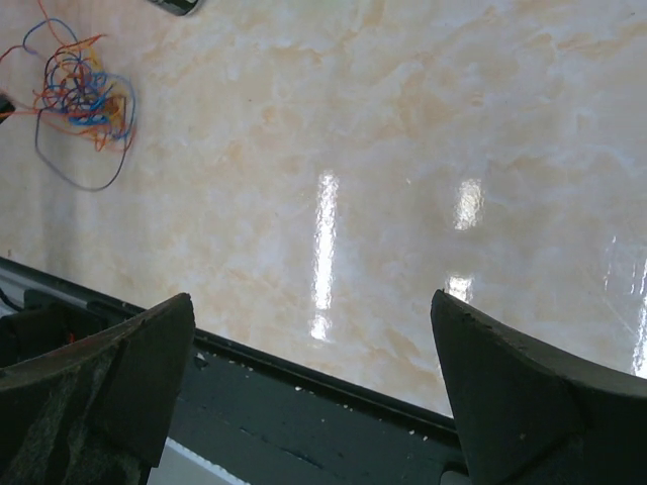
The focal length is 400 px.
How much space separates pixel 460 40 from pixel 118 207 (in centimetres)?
39.0

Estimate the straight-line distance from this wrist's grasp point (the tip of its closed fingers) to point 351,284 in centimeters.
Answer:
16.0

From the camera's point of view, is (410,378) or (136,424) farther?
(410,378)

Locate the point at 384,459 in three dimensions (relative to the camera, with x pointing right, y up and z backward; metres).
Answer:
(0.047, -0.164, -0.302)

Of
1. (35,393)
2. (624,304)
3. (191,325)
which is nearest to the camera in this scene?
(35,393)

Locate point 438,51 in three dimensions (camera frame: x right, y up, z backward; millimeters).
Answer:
(75, 127, -256)

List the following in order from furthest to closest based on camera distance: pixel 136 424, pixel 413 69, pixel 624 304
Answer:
pixel 413 69
pixel 624 304
pixel 136 424

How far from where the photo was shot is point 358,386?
0.314 meters

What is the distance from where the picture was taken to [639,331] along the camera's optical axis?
0.710 ft

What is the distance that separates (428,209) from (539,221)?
0.224ft

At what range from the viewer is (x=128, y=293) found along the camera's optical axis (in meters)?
0.459

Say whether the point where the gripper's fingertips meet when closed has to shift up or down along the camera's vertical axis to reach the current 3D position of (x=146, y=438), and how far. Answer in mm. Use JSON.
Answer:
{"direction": "down", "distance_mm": 32}

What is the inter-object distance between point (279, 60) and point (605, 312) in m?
0.289

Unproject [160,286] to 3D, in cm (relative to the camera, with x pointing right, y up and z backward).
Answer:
(-17.7, -4.4, -42.8)

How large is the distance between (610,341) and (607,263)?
0.045 meters

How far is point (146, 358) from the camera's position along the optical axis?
0.106 meters

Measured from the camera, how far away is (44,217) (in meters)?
0.543

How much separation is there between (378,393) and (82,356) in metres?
0.257

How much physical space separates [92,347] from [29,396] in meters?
0.028

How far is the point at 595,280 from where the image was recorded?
22.4 cm

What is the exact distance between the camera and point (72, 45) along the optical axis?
18.40 inches

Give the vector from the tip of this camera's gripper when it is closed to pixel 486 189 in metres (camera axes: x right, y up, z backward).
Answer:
(0.107, 0.056, -0.100)

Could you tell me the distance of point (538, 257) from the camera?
0.238 m

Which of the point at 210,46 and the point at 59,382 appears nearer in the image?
the point at 59,382

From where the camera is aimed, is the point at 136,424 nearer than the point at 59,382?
No

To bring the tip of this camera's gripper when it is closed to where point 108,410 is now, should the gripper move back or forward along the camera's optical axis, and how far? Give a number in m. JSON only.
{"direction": "back", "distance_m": 0.062}

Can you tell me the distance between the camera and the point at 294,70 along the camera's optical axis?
313 millimetres
